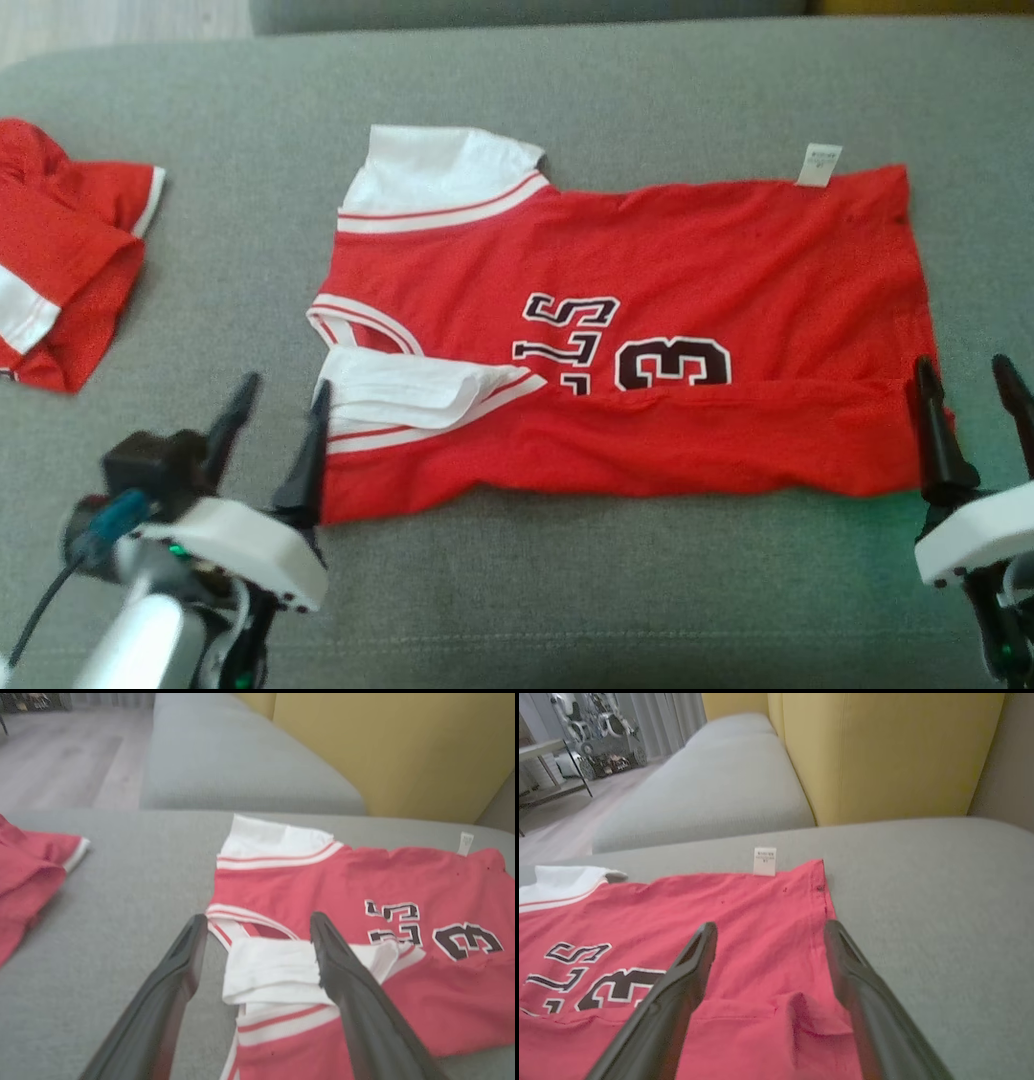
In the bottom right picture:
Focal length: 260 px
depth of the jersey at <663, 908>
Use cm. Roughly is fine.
29
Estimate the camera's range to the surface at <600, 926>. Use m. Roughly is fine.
0.28
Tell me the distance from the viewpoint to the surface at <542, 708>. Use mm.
3013
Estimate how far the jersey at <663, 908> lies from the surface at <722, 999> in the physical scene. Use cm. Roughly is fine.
14
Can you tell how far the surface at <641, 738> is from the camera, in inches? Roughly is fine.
123
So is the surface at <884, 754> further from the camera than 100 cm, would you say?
No.
